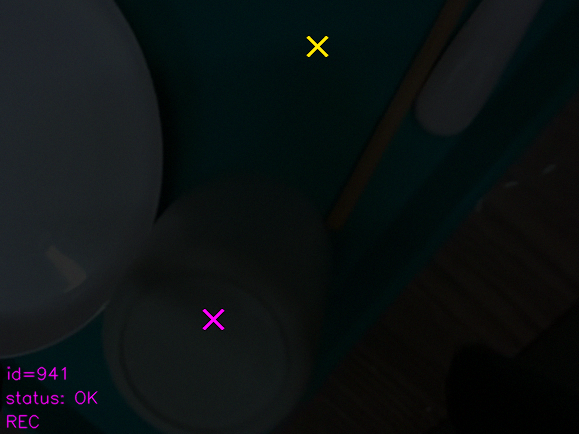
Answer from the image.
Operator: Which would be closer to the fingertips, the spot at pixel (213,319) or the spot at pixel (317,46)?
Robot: Go with the spot at pixel (213,319).
